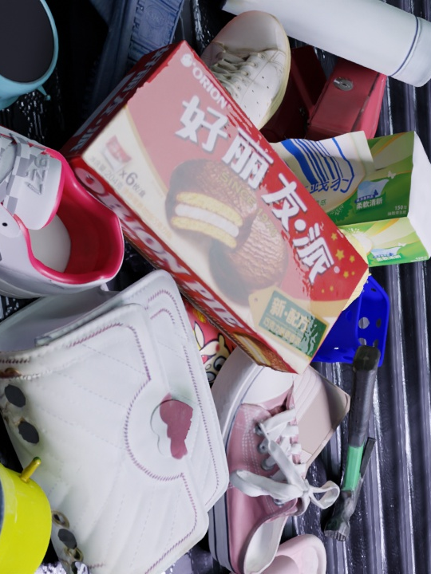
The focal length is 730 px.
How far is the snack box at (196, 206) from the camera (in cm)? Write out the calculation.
Edge pixels: (113, 90), (324, 338)
Physical size ≈ 24.1 cm
Size in pixels = √((324 - 113)² + (338 - 90)²) = 326 px
Distance from the camera = focal length × physical size / size in pixels = 730 × 24.1 / 326 = 54.0 cm
